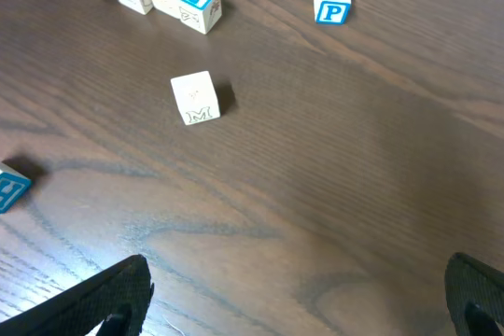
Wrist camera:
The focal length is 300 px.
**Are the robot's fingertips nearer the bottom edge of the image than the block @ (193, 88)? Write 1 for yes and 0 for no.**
1.

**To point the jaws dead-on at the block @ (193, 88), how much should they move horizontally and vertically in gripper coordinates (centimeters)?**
You'd move 8.0 centimeters to the left and 2.9 centimeters up.

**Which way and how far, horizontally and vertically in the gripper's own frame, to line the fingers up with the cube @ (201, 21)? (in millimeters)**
Aligning the claw with the cube @ (201, 21) in the end effector's frame takes 85 millimeters to the left and 77 millimeters up.

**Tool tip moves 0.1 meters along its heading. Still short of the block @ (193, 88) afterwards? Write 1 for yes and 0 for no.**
1

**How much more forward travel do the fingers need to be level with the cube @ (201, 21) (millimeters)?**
About 231 millimeters, forward only.

